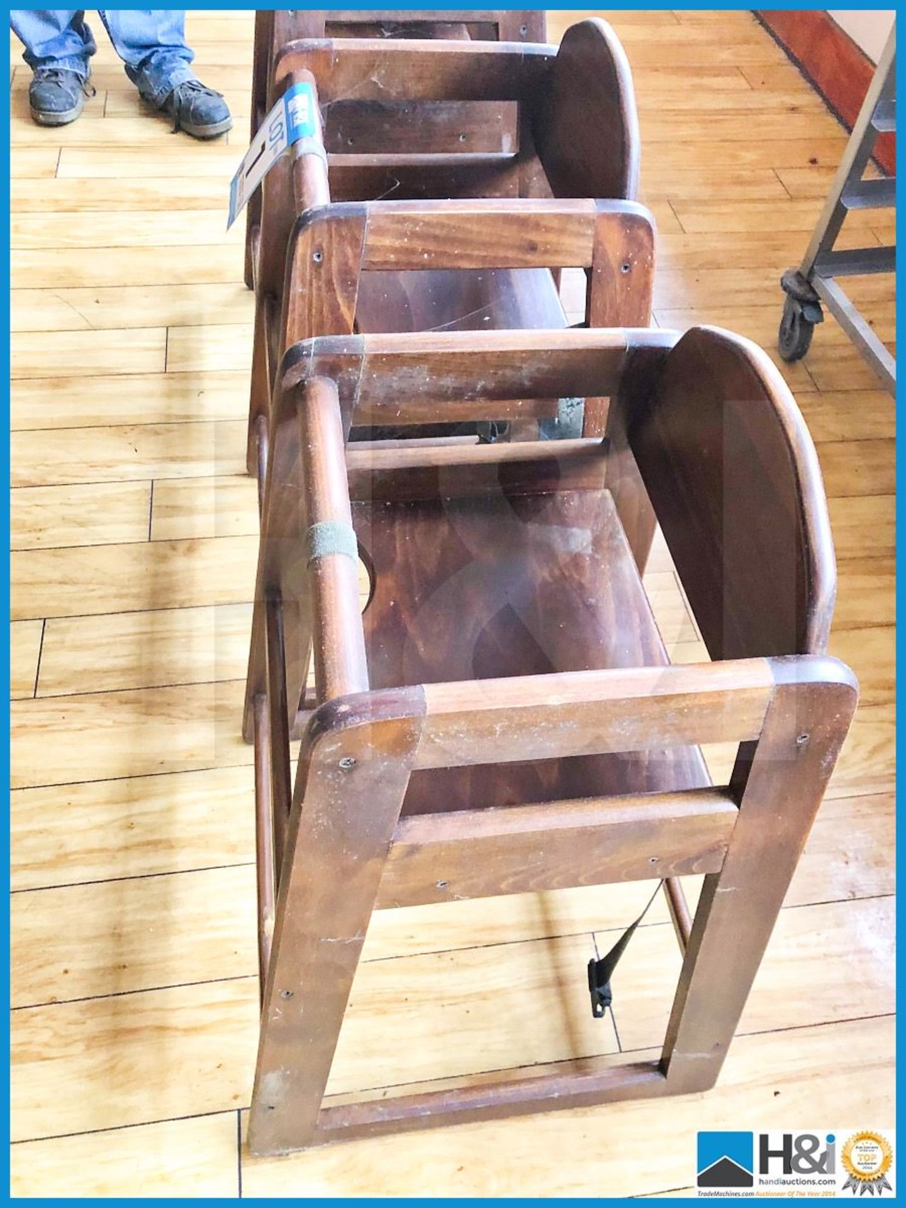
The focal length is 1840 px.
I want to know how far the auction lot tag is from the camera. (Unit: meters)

approximately 1.83m

